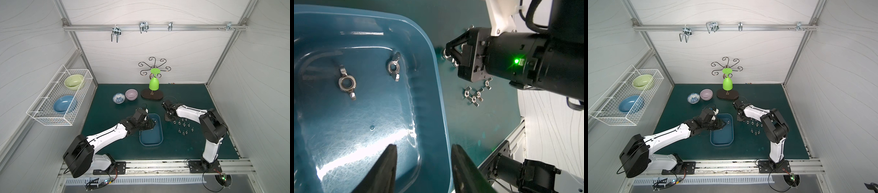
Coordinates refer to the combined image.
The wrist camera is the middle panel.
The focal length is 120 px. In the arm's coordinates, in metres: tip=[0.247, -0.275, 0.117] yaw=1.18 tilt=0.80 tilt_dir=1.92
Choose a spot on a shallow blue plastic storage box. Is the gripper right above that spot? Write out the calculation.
Shallow blue plastic storage box: pixel (438, 91)
Spot straight below the gripper: (382, 123)
Error right in the image ≈ 0.057 m
Error up in the image ≈ 0.043 m
Image right, in the arm's axes = (cos(yaw), sin(yaw)) = (cos(1.18), sin(1.18)) = (0.381, 0.925)
Image up, in the arm's axes = (-sin(yaw), cos(yaw)) = (-0.925, 0.381)
Move = error right · image right + error up · image up = 0.057 · (0.381, 0.925) + 0.043 · (-0.925, 0.381) = (-0.018, 0.069) m
New position = tip + move = (0.247, -0.275) + (-0.018, 0.069) = (0.229, -0.206) m
Distance to move = √((-0.018)² + 0.069²) = 0.071 m
Lined up (within 0.02 m)? 0.071 ≥ 0.02, so no
